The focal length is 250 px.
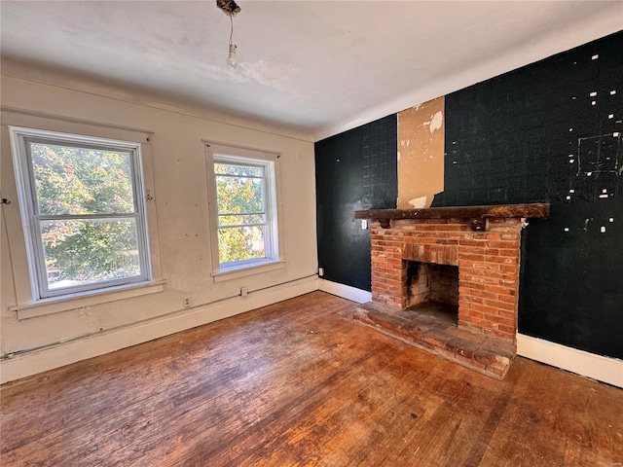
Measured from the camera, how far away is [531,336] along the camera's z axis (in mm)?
2129

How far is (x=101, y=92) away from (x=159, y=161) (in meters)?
0.72

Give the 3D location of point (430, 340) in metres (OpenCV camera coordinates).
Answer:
(1.09, 0.97, 2.27)

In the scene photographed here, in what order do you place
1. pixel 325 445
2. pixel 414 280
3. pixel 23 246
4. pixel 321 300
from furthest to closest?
pixel 321 300, pixel 414 280, pixel 23 246, pixel 325 445

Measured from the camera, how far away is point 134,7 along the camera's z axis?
4.87 feet

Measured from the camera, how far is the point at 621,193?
5.60 ft

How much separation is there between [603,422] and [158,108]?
14.2ft

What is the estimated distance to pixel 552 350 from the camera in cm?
203

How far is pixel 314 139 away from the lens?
4.05m

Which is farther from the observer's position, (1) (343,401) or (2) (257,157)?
(2) (257,157)

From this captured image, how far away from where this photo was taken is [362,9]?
1557mm

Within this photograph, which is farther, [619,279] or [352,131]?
[352,131]

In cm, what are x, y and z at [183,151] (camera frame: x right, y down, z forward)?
(-146, -94, 282)

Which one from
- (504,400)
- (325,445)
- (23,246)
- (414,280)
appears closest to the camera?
(325,445)

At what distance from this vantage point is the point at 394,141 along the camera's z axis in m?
2.97

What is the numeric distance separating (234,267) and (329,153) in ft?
7.25

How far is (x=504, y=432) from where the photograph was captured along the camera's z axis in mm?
1442

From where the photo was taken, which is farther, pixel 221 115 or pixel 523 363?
pixel 221 115

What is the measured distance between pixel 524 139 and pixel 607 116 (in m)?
0.45

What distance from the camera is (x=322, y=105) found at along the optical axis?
2963 mm

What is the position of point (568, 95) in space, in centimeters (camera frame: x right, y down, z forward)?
(194, -104, 187)

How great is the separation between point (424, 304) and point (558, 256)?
1399mm

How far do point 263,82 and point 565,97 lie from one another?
248 centimetres
